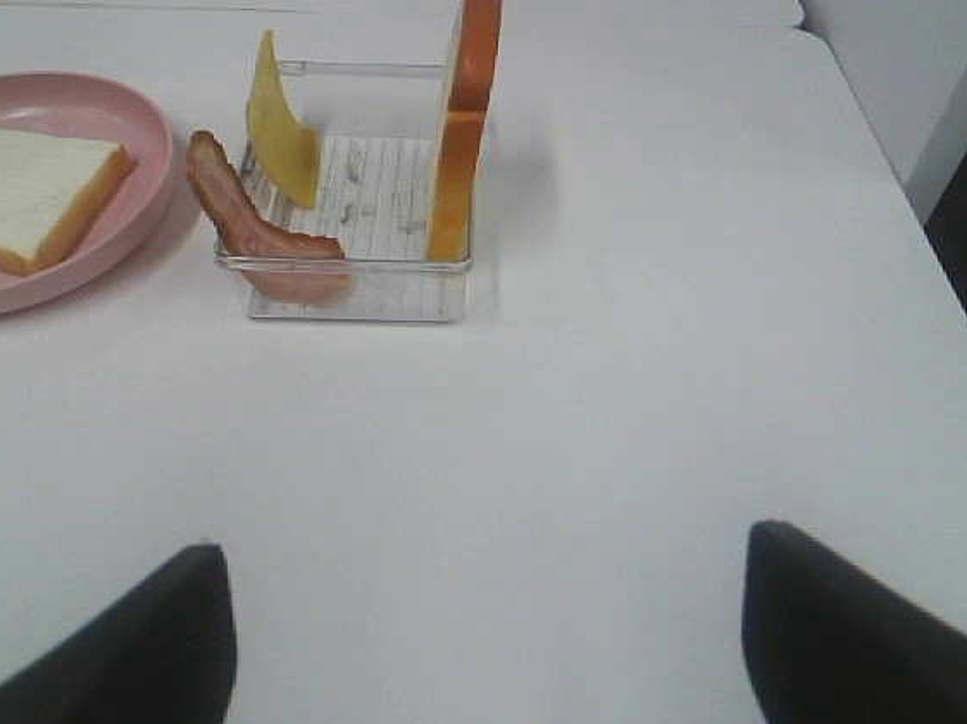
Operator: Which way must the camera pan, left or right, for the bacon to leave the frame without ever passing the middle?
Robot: right
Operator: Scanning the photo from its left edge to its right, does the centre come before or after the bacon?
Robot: after
